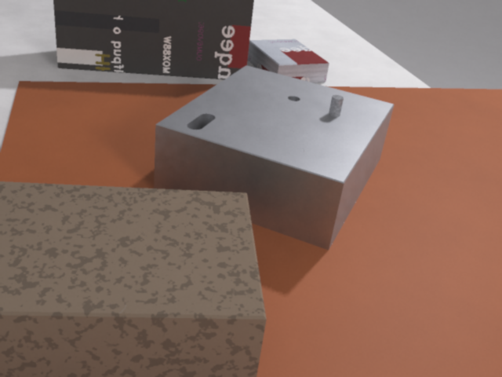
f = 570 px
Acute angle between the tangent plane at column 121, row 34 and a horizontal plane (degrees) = 90
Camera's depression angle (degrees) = 31
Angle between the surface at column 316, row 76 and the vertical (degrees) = 0
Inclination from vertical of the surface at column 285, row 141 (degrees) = 90
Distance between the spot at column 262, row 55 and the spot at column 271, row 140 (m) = 0.20
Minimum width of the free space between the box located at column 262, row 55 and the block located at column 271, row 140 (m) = 0.07
